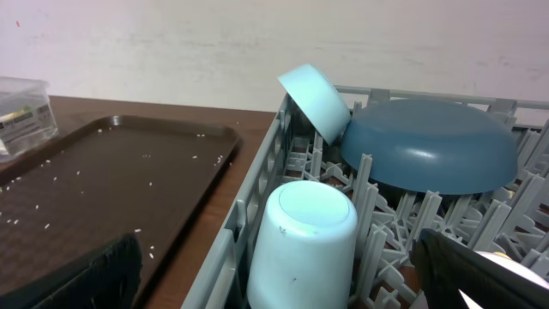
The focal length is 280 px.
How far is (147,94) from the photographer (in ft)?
2.160

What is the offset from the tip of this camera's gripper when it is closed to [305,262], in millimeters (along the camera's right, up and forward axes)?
(19, -26, 61)

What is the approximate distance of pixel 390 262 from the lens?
26.9cm

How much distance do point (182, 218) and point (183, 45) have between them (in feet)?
1.338

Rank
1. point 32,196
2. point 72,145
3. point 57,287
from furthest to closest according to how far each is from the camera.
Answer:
1. point 72,145
2. point 32,196
3. point 57,287

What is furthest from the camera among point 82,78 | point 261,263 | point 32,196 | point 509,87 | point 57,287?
point 82,78

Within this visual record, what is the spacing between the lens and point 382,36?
0.519m

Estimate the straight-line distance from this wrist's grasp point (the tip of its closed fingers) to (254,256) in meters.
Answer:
0.100

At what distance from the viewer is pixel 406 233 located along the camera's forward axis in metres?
0.302

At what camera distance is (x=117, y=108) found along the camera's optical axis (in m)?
0.632

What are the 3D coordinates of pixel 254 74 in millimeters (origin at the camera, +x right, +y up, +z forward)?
(-37, 168, 593)

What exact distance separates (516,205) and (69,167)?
57.9 cm

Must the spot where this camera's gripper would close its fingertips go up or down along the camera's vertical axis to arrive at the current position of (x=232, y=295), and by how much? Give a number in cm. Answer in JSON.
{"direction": "down", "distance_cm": 7.2}

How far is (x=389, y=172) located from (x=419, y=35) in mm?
352

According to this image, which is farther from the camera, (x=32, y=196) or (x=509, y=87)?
(x=509, y=87)

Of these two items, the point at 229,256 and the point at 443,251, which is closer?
the point at 443,251

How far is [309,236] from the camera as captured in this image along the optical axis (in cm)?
15.2

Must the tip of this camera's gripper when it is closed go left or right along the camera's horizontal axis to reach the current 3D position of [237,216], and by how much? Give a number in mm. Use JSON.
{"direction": "left", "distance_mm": 27}

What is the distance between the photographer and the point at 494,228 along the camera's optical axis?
241mm

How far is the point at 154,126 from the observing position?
0.546 m

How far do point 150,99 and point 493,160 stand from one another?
25.79 inches

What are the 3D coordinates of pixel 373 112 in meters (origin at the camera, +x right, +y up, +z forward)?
(0.132, 0.052, 0.361)

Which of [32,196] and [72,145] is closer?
[32,196]

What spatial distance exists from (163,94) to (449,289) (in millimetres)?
675

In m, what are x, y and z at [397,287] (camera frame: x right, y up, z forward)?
(0.114, -0.122, 0.251)

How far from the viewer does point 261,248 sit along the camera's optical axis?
17.4cm

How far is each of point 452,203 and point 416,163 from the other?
7.6 cm
